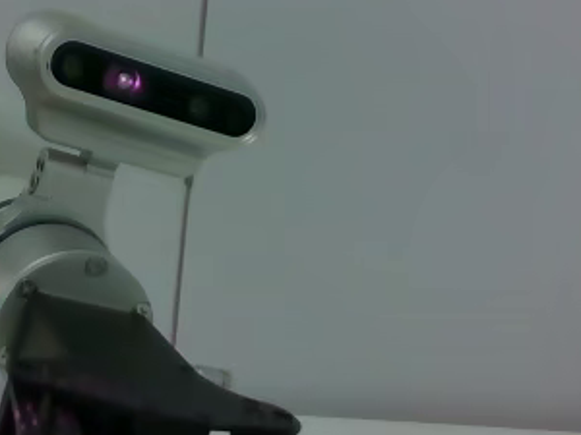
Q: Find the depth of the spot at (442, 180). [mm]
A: 839 mm
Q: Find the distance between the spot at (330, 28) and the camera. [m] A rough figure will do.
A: 0.80 m
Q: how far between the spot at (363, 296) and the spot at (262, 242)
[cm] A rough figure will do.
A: 9 cm
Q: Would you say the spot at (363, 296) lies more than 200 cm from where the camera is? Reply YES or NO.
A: NO
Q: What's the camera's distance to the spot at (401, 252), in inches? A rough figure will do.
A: 33 in
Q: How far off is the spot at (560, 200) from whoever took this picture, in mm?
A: 858 mm
